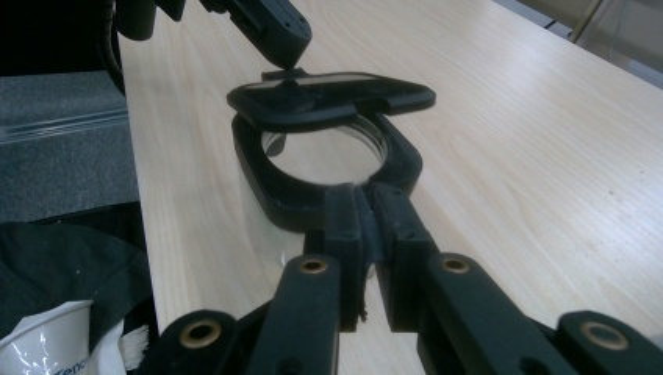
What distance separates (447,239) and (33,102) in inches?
60.75

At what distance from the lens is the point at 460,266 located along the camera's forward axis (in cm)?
7.1

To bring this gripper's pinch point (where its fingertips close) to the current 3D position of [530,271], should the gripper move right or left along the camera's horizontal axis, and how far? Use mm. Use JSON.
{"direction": "right", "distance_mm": 119}

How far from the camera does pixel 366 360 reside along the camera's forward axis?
16.9cm

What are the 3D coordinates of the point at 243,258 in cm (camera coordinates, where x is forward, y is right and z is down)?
(19.9, -5.2, 4.2)

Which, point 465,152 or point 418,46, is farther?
point 418,46

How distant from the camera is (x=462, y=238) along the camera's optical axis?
0.227 meters

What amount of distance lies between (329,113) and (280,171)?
0.033 meters

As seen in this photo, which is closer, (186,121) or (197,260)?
(197,260)

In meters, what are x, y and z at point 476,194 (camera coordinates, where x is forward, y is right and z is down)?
(0.258, 0.110, 0.006)

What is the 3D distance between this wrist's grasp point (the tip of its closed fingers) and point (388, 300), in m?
0.039

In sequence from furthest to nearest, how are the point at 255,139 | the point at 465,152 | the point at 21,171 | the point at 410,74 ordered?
the point at 21,171
the point at 410,74
the point at 465,152
the point at 255,139

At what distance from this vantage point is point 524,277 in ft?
0.696

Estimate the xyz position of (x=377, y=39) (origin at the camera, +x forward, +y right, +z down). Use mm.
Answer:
(423, 58, -184)

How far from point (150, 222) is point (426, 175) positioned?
197 millimetres

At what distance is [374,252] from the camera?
0.275 feet

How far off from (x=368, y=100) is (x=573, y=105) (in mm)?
329

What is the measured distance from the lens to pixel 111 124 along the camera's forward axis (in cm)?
117.0

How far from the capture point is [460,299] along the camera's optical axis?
60mm

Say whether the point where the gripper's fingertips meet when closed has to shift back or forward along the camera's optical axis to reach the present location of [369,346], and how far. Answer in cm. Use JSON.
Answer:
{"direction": "forward", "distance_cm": 6.1}

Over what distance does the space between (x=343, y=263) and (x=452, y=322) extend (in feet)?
0.086

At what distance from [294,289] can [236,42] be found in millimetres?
373

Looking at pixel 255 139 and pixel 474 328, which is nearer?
pixel 474 328

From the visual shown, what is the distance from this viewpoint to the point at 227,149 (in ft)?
0.860

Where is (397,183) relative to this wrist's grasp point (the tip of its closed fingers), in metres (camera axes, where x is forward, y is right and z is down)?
(0.014, 0.016, -0.008)

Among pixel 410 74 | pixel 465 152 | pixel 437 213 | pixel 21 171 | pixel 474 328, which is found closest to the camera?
pixel 474 328

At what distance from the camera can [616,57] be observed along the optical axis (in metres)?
1.352
